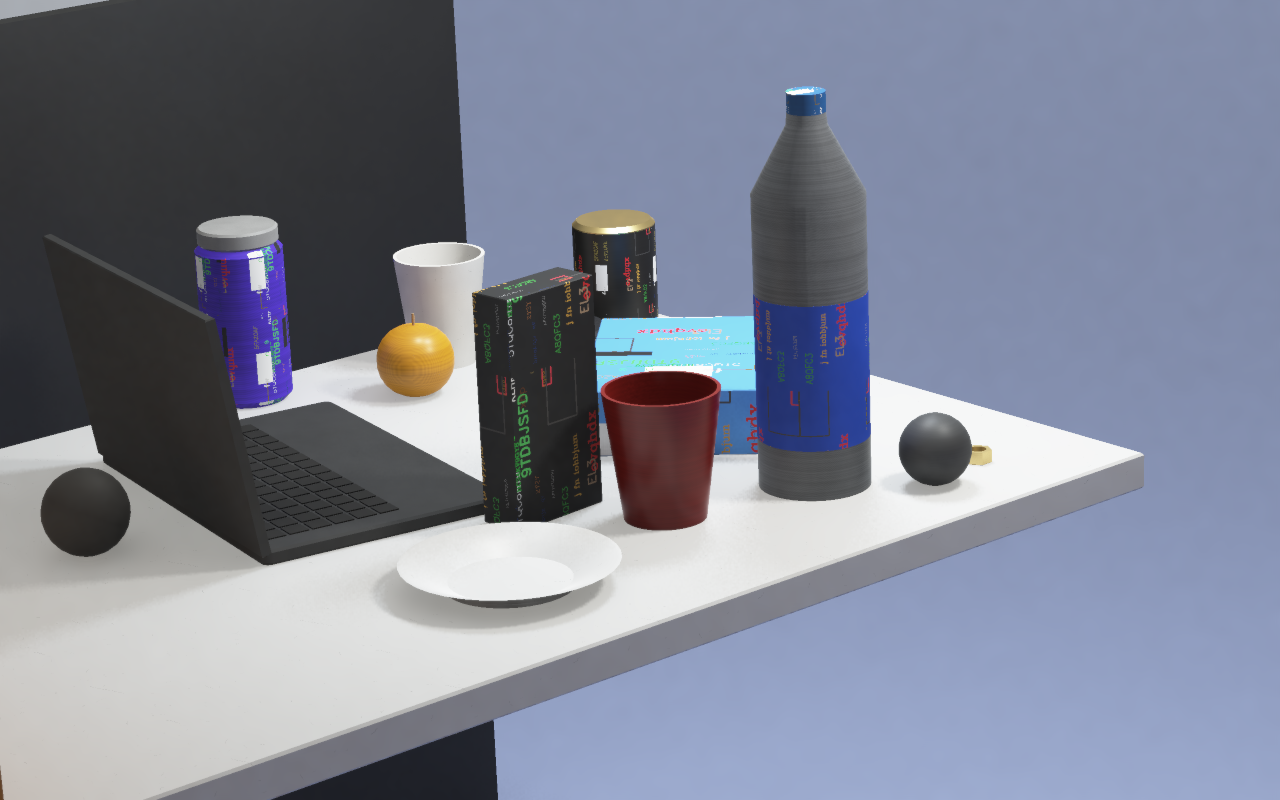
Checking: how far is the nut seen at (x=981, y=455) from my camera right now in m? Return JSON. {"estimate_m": 2.62}
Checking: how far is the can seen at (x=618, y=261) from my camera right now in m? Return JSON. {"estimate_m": 2.94}
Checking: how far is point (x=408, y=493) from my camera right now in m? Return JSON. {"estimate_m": 2.58}
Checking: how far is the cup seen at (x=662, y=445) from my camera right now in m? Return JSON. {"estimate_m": 2.48}
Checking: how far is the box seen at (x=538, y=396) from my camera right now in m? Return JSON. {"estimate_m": 2.51}
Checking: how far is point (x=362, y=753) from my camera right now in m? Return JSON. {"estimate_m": 2.18}
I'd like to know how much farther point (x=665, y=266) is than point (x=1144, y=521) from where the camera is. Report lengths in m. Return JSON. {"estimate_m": 1.28}
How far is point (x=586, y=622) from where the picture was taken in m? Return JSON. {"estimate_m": 2.34}
